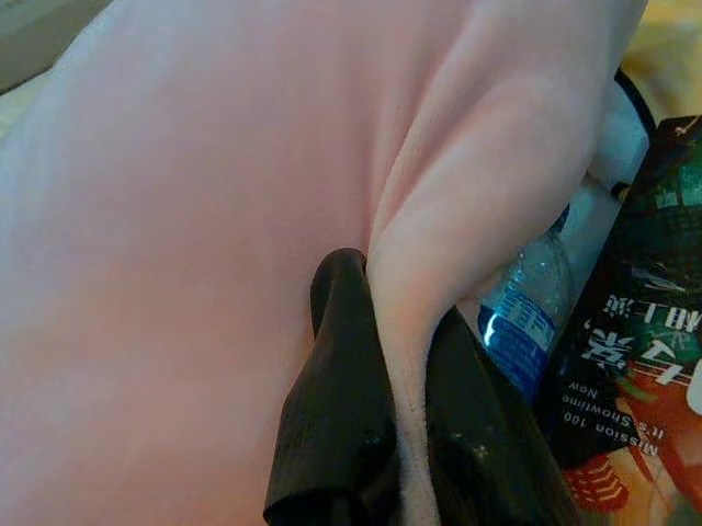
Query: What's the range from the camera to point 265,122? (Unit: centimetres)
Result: 11.1
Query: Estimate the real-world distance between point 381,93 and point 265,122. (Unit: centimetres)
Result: 2.9
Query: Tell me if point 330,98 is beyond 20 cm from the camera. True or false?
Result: False
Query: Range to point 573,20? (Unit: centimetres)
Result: 11.2
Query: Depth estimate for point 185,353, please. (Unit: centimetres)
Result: 9.8
